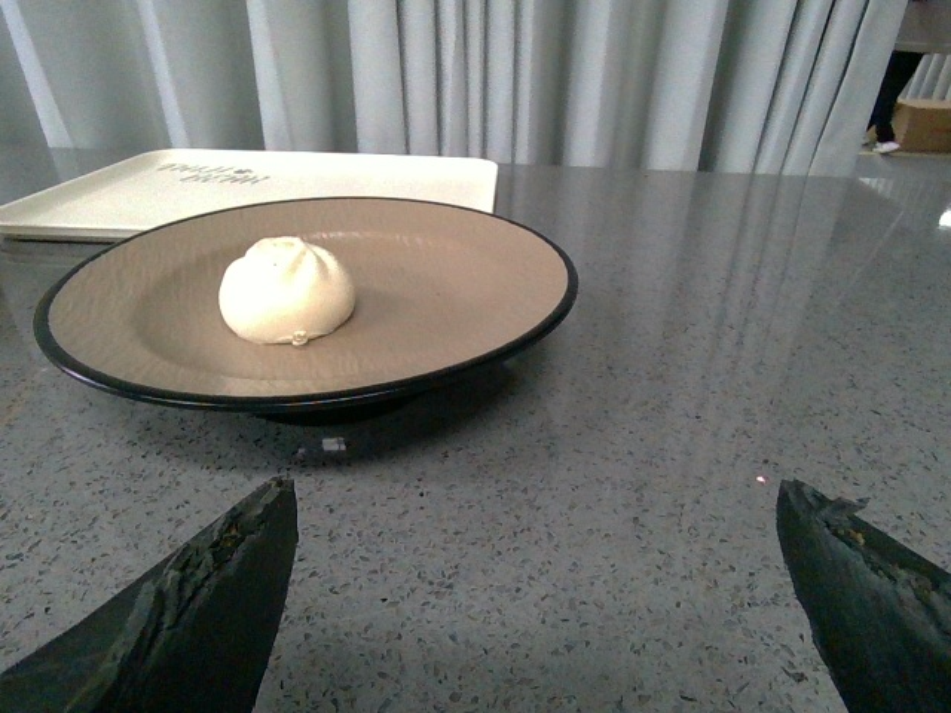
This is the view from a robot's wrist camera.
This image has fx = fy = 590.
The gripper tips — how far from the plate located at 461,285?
about 211 mm

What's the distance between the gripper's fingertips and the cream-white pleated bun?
about 173 mm

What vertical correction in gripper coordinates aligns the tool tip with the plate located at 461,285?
down: 47 mm

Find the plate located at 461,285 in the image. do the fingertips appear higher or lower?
lower

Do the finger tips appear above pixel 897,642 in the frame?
yes

